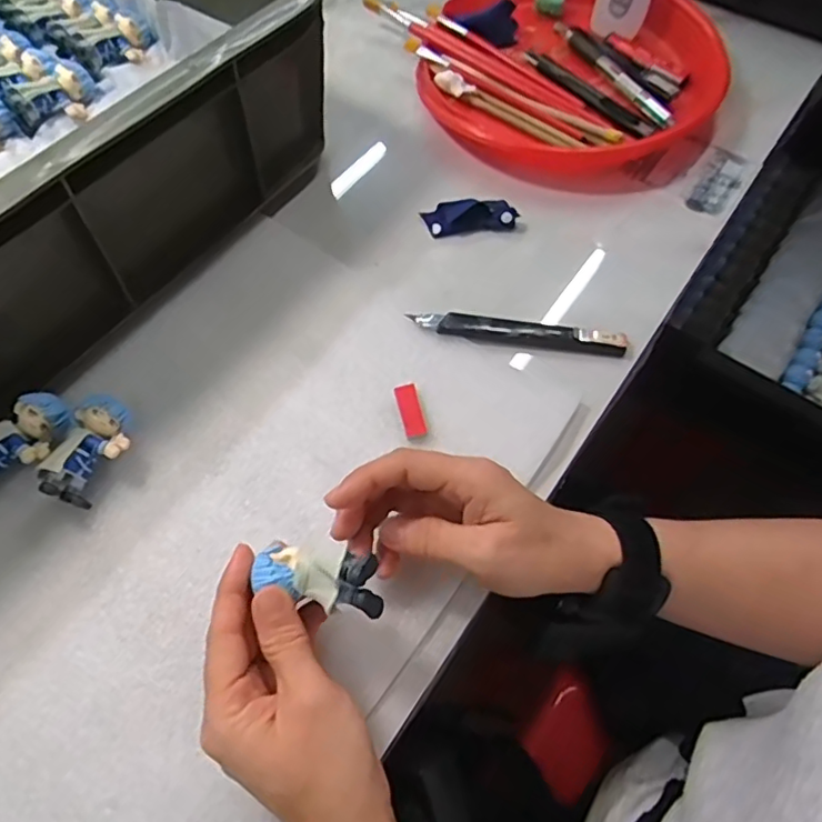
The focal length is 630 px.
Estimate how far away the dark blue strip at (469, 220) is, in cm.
45.8
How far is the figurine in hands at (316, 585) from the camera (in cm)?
28.1
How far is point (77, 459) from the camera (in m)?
0.342
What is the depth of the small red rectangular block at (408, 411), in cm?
38.4
